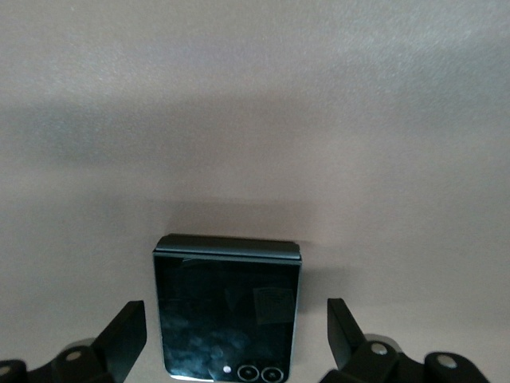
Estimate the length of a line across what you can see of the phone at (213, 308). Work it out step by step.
True size ~ 6.8 cm
Edges: (158, 305), (295, 314)
Size in pixels = sqrt((295 - 158)**2 + (314 - 305)**2) = 137 px
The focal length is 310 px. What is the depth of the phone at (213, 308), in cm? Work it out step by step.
Depth = focal length * true size / size in pixels = 310 * 6.8 / 137 = 15.4 cm
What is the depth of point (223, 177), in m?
0.15
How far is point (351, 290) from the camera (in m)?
0.16
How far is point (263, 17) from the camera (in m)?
0.13
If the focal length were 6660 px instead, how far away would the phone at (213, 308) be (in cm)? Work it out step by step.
Depth = focal length * true size / size in pixels = 6660 * 6.8 / 137 = 330.6 cm
